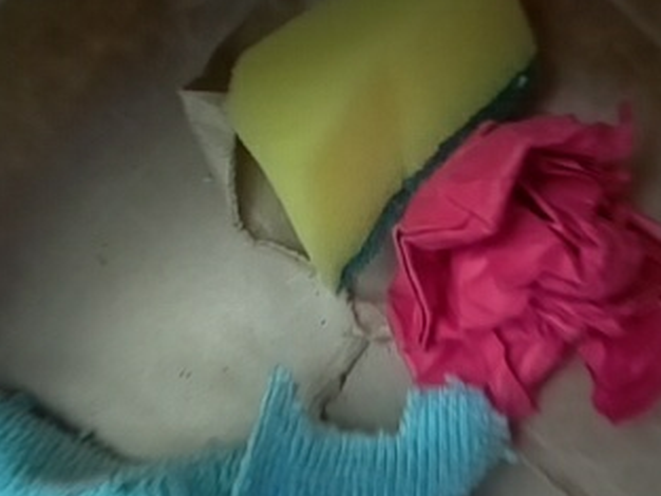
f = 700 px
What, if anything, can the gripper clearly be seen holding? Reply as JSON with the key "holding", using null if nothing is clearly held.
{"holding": null}

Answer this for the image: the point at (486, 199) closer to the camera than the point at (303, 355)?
Yes.

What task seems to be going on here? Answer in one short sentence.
The task isn't certain, but it may be picking up or sorting a jumble of loose items.

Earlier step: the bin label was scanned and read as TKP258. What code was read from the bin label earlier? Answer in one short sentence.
The bin label was read as TKP258.

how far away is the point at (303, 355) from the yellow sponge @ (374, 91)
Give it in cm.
Around 6.3 centimeters, point to point.

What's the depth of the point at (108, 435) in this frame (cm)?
Close to 16.0 centimeters.

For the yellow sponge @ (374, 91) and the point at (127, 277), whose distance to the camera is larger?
The point at (127, 277) lies farther out.

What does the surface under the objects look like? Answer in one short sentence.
It is a dull beige-grey surface with a torn-looking edge running across it.

